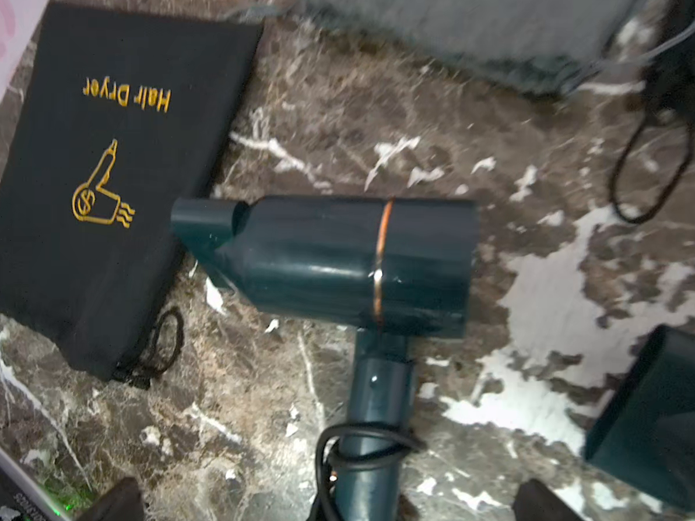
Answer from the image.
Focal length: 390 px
Q1. Suppose the robot is aiming for the black pouch at pixel (138, 81) but is positioned above the grey pouch at pixel (511, 1) by mistake. To fix this, should it move left or right?
A1. Left.

Q2. Suppose the picture is rotated 180 degrees. Which side of the gripper would the black pouch at pixel (138, 81) then be on, left or right?
A2. Right.

Q3. If you push the grey pouch at pixel (511, 1) sideways from its right side, as seen from the camera, does it move away from the gripper or toward the gripper?
A3. Toward the gripper.

